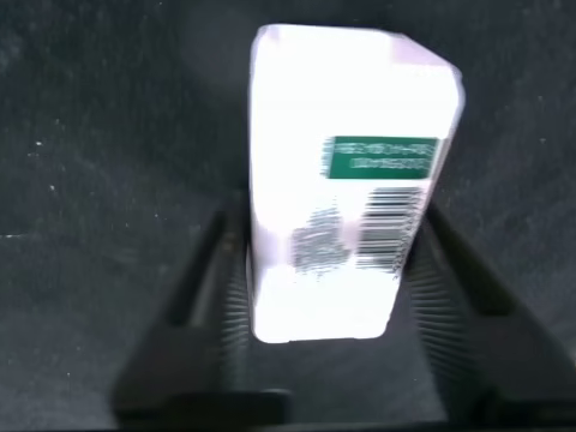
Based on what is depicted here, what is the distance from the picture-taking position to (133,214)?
0.13 meters

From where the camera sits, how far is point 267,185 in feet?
0.27

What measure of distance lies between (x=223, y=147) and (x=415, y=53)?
0.197 feet

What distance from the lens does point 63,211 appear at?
124 millimetres

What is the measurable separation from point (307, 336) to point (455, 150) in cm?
7.6

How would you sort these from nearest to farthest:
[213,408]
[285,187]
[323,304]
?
[213,408] < [285,187] < [323,304]

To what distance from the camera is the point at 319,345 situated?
7.09 inches

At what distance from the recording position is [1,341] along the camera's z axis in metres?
0.16

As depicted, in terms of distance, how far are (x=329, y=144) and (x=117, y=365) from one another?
156mm

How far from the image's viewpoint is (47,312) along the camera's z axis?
15.2 cm

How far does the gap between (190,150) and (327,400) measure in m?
0.16

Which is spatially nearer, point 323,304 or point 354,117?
point 354,117

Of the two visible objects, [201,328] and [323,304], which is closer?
[201,328]

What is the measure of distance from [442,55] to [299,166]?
59 millimetres

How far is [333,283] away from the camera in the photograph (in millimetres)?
101

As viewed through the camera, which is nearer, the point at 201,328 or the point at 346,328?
the point at 201,328

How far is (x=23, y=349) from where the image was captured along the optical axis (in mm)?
164

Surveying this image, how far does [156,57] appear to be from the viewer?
9.9 centimetres

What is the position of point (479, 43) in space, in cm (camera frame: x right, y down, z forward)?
(5.3, -4.8, 10.6)

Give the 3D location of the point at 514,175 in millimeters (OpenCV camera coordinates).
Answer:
(80, -14, 136)

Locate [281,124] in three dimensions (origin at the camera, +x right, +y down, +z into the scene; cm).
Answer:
(-0.1, -1.8, 7.5)

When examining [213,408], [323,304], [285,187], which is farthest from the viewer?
[323,304]

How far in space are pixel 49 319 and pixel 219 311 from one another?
11.3cm
